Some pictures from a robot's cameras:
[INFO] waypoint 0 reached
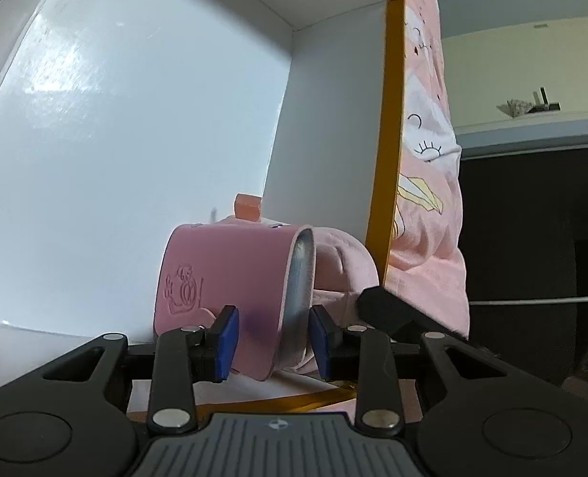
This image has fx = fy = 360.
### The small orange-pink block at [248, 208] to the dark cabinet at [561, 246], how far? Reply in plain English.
Between the small orange-pink block at [248, 208] and the dark cabinet at [561, 246], the distance is 1850 mm.

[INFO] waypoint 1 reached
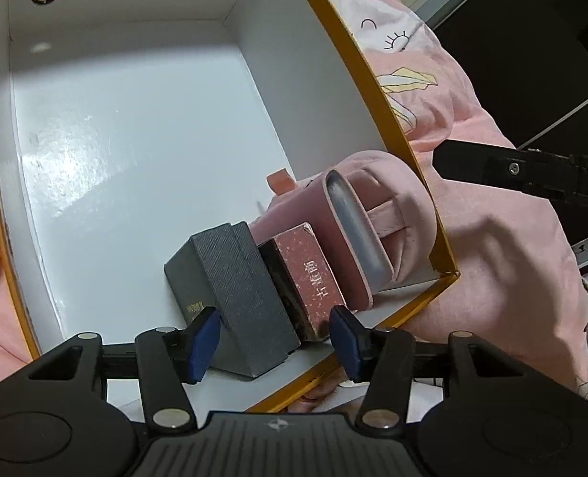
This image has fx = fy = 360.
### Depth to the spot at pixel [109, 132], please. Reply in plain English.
The z-distance from the camera to the spot at pixel [109, 132] is 216 mm.

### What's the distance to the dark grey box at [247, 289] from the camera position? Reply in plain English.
The dark grey box at [247, 289] sits 165 mm from the camera.

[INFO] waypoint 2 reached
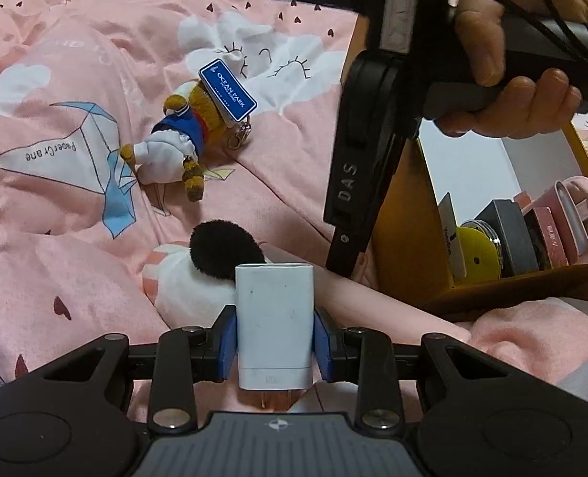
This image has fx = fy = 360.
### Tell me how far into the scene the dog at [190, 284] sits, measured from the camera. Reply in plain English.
The z-distance from the camera to the dog at [190, 284] is 180 mm.

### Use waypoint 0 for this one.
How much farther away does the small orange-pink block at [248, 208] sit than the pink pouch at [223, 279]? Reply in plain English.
The range offset of the small orange-pink block at [248, 208] beyond the pink pouch at [223, 279] is 57 mm.

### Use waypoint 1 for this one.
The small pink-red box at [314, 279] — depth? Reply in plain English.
Measured from the camera, the small pink-red box at [314, 279] is 171 mm away.

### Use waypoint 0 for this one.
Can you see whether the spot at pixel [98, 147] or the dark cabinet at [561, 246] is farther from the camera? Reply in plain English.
Comparing the spot at pixel [98, 147] with the dark cabinet at [561, 246], the object at greater depth is the dark cabinet at [561, 246].

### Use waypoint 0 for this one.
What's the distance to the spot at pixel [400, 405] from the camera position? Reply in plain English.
Seen from the camera, the spot at pixel [400, 405] lies at a depth of 64 mm.

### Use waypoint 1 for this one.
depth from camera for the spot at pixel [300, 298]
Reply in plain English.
The distance between the lens and the spot at pixel [300, 298] is 166 mm.

